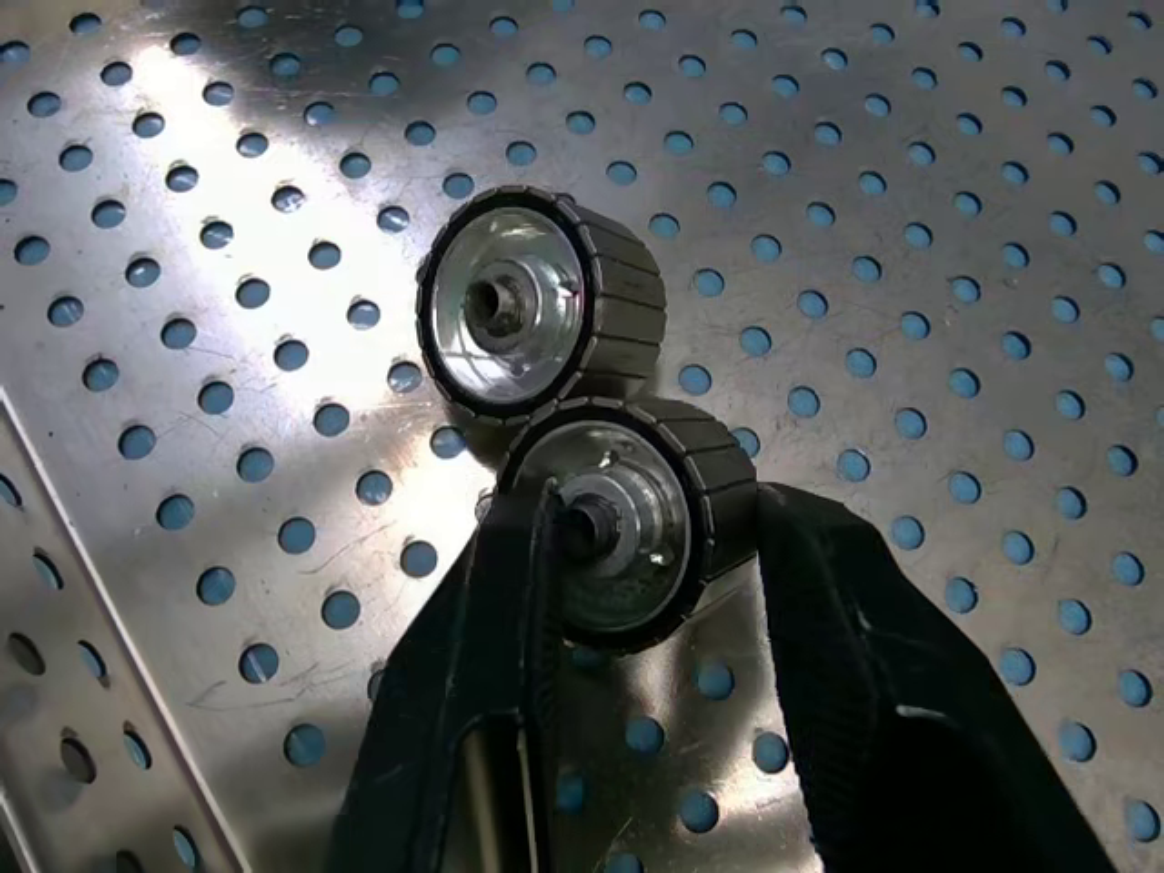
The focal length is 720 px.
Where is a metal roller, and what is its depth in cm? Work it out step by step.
Location: (539, 301)
Edge pixels: (418, 328), (656, 268)
Size in the image = √((656 − 418)² + (328 − 268)²) = 245 px
Real size ≈ 4.3 cm
Distance from the camera = focal length × real size ÷ size in the image = 720 × 4.3 ÷ 245 = 12.6 cm
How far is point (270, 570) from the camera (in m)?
0.127
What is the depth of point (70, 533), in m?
0.126
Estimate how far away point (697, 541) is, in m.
0.096
